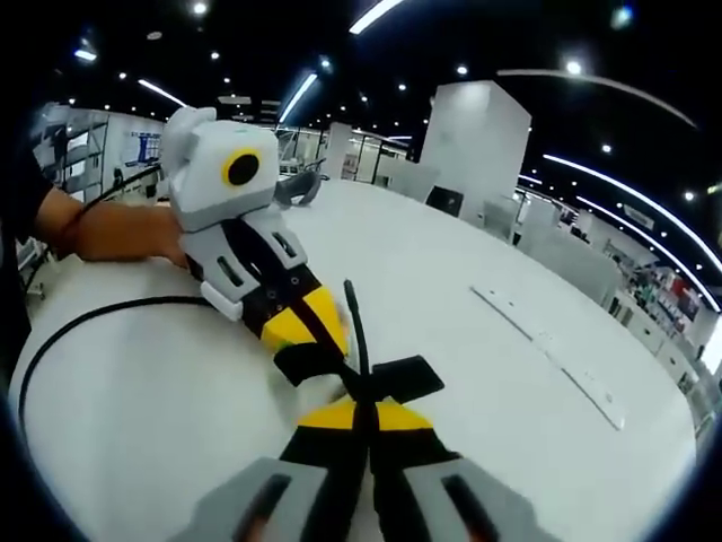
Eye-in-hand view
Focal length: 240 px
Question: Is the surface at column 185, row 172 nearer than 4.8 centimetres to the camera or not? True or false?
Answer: false

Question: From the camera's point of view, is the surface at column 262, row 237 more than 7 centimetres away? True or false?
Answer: true

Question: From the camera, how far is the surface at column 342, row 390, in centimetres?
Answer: It's roughly 13.5 centimetres from the lens.

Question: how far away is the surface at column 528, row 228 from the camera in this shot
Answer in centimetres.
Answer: The depth is 82.2 centimetres.

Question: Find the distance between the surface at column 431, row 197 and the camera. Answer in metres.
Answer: 2.521 metres, roughly.

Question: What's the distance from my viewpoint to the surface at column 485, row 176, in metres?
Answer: That's 2.401 metres.

